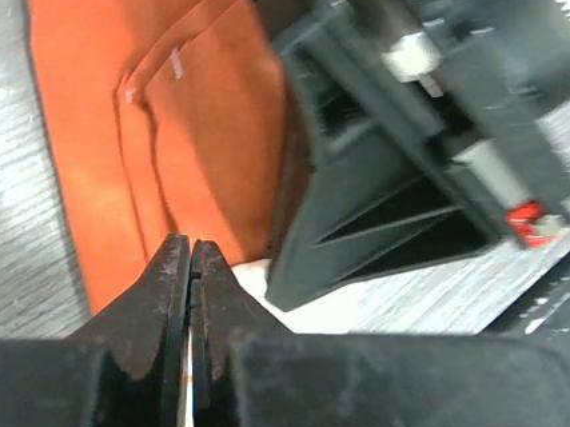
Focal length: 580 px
Question: Kindly provide the distance between the surface at (98, 60) and the surface at (231, 312).
(1) 45 cm
(2) 13 cm
(3) 24 cm
(4) 86 cm
Answer: 2

Question: Give an estimate of the distance between the surface at (144, 20) and the surface at (385, 267).
(1) 12 cm
(2) 6 cm
(3) 2 cm
(4) 3 cm
Answer: 1

Question: Find the depth of the surface at (144, 20).
(1) 4 cm
(2) 20 cm
(3) 7 cm
(4) 11 cm
Answer: 2

Question: which one closer to camera, the surface at (418, 328) or the surface at (280, 92)?
(1) the surface at (418, 328)
(2) the surface at (280, 92)
Answer: 2

Question: Is the surface at (385, 267) at less than 49 cm from the camera?
(1) Yes
(2) No
Answer: 1

Question: Estimate the distance between the camera and the surface at (454, 282).
(1) 29 cm
(2) 81 cm
(3) 48 cm
Answer: 1

Question: I need to know which is nearer the camera, the surface at (98, 60) or the surface at (231, 312).
(1) the surface at (98, 60)
(2) the surface at (231, 312)
Answer: 2

